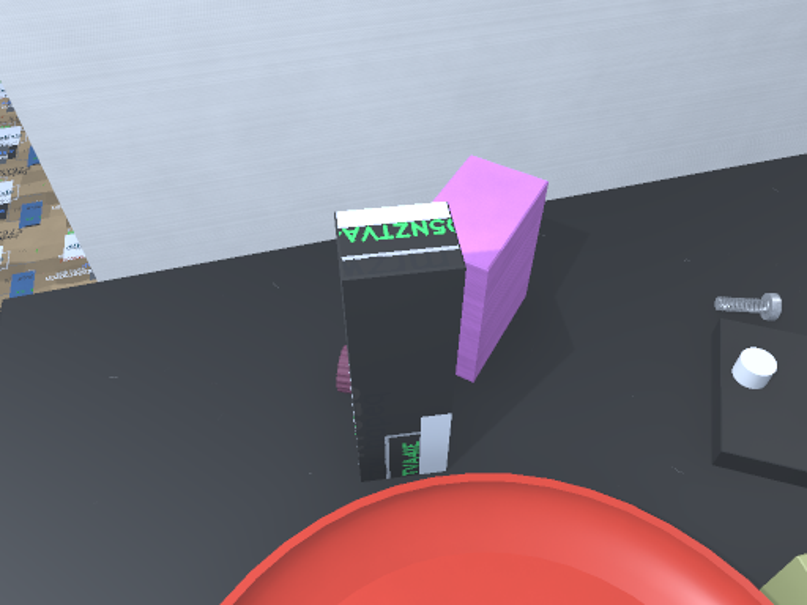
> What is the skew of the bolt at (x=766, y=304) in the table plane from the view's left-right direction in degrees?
5
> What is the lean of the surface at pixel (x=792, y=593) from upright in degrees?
0
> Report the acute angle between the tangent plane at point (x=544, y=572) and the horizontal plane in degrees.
0
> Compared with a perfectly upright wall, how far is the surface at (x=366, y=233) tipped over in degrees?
90
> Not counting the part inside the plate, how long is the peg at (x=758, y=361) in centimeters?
1.1
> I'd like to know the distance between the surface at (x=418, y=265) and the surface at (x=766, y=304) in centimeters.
25.3
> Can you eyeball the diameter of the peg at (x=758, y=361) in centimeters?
1.7
